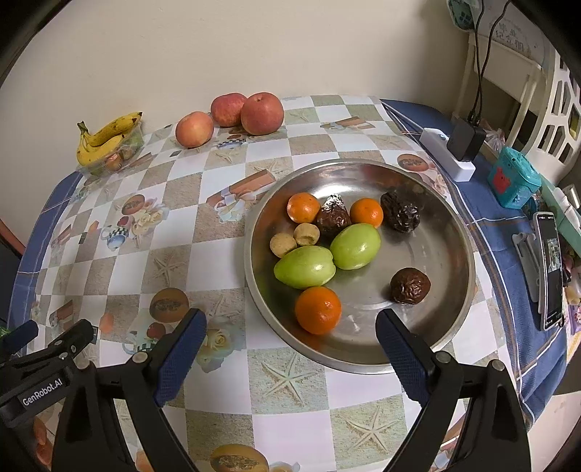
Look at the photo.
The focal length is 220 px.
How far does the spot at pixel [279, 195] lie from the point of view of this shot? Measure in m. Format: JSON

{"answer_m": 0.235}

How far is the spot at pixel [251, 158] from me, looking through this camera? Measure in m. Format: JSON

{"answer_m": 0.302}

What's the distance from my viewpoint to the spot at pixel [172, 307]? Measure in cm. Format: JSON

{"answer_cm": 20.7}

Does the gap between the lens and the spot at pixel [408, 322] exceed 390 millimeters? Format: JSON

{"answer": false}

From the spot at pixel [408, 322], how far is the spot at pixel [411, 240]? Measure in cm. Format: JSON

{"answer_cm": 9.4}

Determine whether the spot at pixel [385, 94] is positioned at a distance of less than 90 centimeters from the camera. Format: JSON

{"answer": true}

